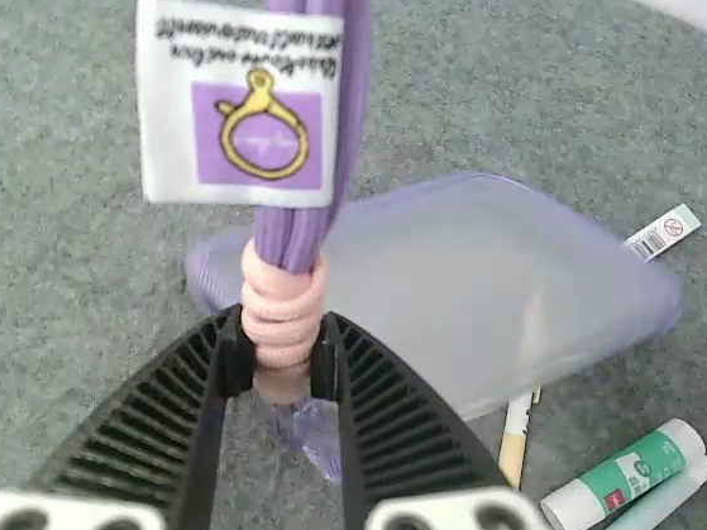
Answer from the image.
What distance is there between the translucent purple zip pouch at (x=474, y=286) and the white paper tag at (x=240, y=101) in m? Leave out the unit. 0.243
Tell me if the white paper tag is wider than 0.018 meters. (Y/N) Y
In this image, which is closer: the translucent purple zip pouch or the white paper tag? white paper tag
What's the range from the camera to the green-and-white glue stick in m? Leave out the unit. 0.269
